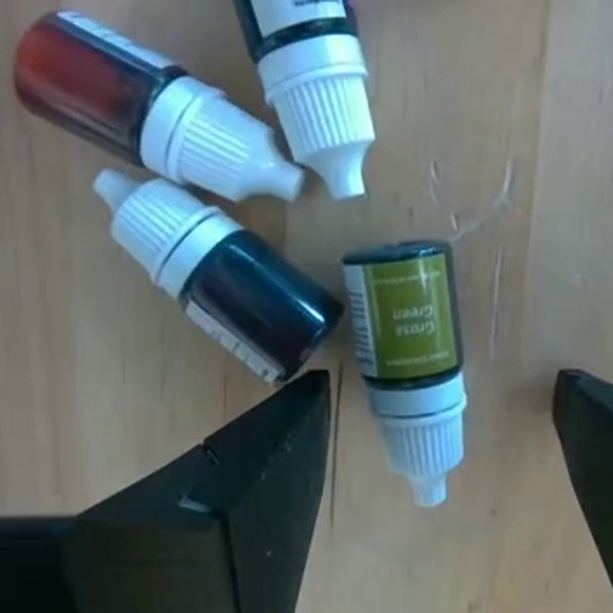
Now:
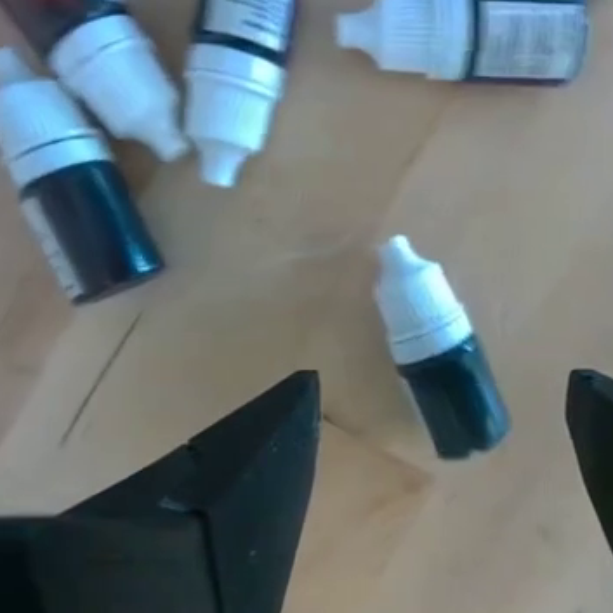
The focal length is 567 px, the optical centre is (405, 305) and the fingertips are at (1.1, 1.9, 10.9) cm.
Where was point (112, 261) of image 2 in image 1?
[293, 331]
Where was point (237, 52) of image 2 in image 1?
[301, 43]
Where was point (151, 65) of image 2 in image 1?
[230, 110]
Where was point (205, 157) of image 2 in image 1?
[325, 174]
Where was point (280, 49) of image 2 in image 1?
[342, 13]
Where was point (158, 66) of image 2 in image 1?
[237, 108]
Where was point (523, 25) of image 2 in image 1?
out of view
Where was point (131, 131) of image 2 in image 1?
[245, 187]
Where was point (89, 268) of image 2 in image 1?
[273, 345]
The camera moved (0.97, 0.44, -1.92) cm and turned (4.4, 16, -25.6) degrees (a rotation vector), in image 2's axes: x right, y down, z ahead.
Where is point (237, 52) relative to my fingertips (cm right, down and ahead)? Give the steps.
Match in image 1: (301, 43)
Lens distortion: small
With the camera's turn undone = (301, 43) rotated by (-4.4, -16, 25.6) degrees = (260, 24)
Disparity in y = 24 - 52 = -28 px
Pixels from centre = 24 - 305 = -281 px
Depth = (focal length · move down - pixels from centre · move ahead) / disparity = (567 · 0.44 - (-281) · (-1.92)) / (-28) = (249.48 - 539.52) / (-28) = -290.04 / (-28) = 10.4 cm
Right of the camera = (x - centre x) · depth / focal length = (237 - 405) · 10.4 / 567 = -3.1 cm
Down from the camera = (y - centre y) · depth / focal length = (52 - 305) · 10.4 / 567 = -4.6 cm
Offset = (right, down, depth) - fingertips = (-3.1, -4.6, 10.4) - (1.1, 1.9, 10.9) = (-4.2, -6.5, -0.5) cm
Would the fingertips close on that exact spot? no
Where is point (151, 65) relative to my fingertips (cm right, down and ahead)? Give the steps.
Match in image 1: (230, 110)
Lens distortion: small
With the camera's turn undone = (230, 110) rotated by (-4.4, -16, 25.6) degrees = (156, 41)
Disparity in y = 41 - 65 = -24 px
Pixels from centre = 41 - 305 = -264 px
Depth = (focal length · move down - pixels from centre · move ahead) / disparity = (567 · 0.44 - (-264) · (-1.92)) / (-24) = (249.48 - 506.88) / (-24) = -257.4 / (-24) = 10.7 cm
Right of the camera = (x - centre x) · depth / focal length = (151 - 405) · 10.7 / 567 = -4.8 cm
Down from the camera = (y - centre y) · depth / focal length = (65 - 305) · 10.7 / 567 = -4.5 cm
Offset = (right, down, depth) - fingertips = (-4.8, -4.5, 10.7) - (1.1, 1.9, 10.9) = (-5.9, -6.4, -0.2) cm
Would the fingertips close on that exact spot? no
